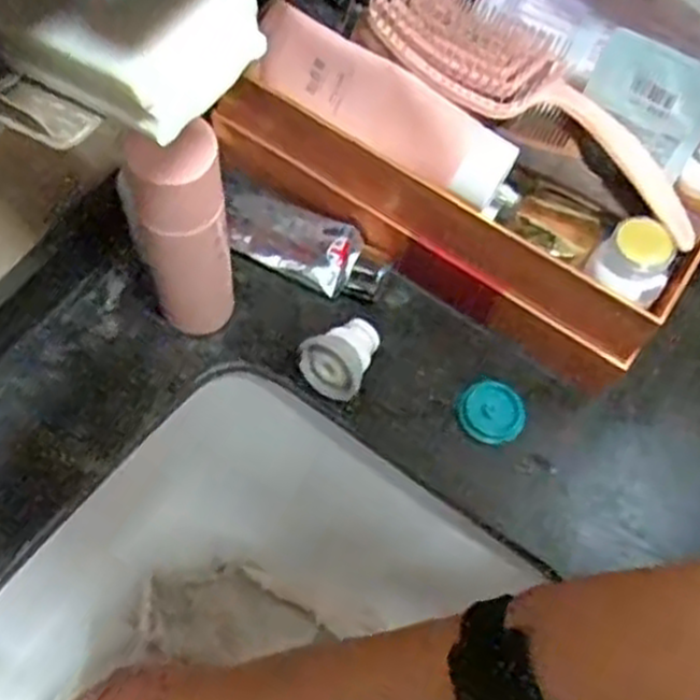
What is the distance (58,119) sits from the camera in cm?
31.9

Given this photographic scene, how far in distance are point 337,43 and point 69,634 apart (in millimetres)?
433

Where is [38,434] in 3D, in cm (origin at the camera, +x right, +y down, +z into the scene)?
(-19.4, 5.3, 52.2)

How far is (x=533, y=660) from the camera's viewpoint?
380 millimetres

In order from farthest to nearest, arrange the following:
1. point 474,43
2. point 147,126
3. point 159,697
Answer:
point 474,43
point 159,697
point 147,126

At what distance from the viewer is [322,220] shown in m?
0.57

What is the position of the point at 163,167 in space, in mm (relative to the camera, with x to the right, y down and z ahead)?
(-95, -93, 425)

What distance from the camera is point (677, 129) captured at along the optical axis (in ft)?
1.56

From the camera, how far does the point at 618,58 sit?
1.510 feet

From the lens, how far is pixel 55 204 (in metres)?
0.50

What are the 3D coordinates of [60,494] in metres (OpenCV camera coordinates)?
(-0.180, 0.089, 0.523)

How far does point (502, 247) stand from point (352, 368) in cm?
11.6

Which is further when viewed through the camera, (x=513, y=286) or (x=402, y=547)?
(x=402, y=547)

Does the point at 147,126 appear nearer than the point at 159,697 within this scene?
Yes

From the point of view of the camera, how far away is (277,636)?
55.4 centimetres

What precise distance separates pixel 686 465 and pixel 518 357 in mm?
138

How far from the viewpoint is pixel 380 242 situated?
0.56m

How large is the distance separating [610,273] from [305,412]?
0.21 m

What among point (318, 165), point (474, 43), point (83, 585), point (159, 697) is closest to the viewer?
point (159, 697)

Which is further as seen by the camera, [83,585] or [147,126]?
[83,585]

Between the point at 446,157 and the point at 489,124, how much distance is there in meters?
0.03

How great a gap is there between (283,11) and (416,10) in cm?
8.0

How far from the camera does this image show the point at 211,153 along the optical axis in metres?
0.41
